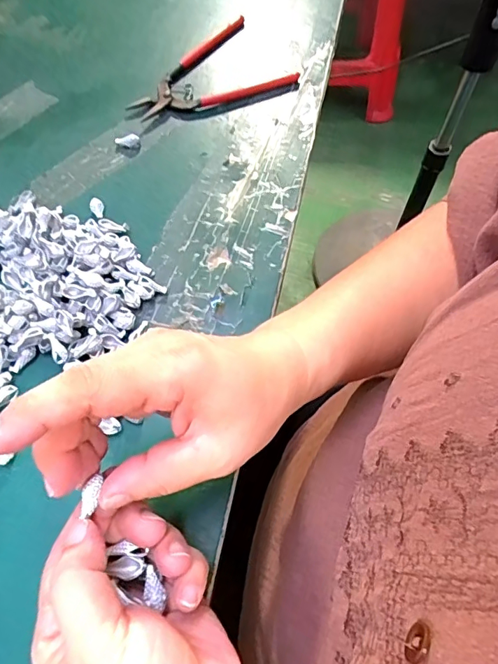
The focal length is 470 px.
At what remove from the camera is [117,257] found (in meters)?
0.338

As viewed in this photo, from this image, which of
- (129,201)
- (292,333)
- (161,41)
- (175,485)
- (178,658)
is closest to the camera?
(178,658)

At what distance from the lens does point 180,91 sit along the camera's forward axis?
16.91 inches

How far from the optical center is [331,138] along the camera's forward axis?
1.394 m

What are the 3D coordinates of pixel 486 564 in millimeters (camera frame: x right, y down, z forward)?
(76, 74, 151)

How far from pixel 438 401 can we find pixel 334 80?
1.469m

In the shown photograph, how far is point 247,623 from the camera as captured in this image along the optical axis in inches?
13.45

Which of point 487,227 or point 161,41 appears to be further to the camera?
point 161,41

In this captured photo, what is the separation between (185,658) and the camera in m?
0.177

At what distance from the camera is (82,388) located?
0.557 feet

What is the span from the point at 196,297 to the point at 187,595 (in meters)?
0.188

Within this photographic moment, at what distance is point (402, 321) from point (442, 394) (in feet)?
0.274

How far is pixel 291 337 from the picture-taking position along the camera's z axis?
0.236m

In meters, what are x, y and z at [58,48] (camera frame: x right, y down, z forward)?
(-0.188, -0.279, 0.467)

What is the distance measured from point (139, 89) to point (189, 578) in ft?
1.318

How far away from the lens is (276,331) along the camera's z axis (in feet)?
0.790

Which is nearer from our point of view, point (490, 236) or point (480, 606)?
point (480, 606)

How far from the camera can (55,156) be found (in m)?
0.400

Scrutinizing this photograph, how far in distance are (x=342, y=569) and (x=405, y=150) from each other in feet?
4.831

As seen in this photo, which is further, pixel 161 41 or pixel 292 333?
pixel 161 41

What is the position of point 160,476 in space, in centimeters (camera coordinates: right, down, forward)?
(-3.8, 6.2, 20.3)

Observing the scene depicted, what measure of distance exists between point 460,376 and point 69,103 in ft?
1.350

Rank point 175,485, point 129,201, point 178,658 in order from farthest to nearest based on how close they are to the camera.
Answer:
1. point 129,201
2. point 175,485
3. point 178,658
